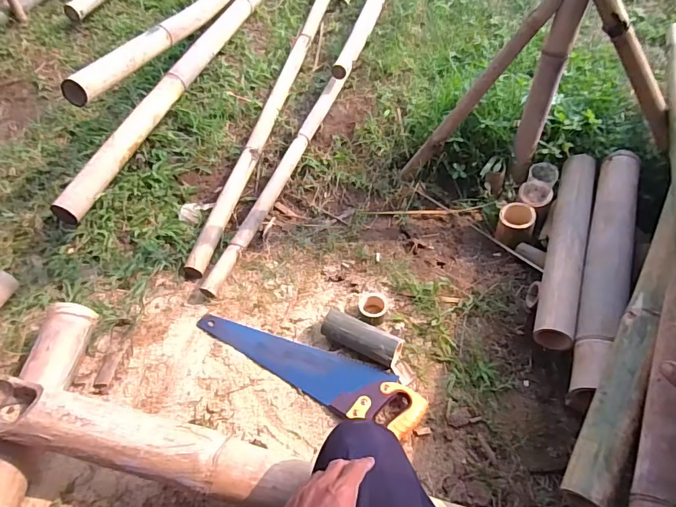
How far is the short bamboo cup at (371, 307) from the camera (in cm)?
98.6
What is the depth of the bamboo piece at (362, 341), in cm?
91.0
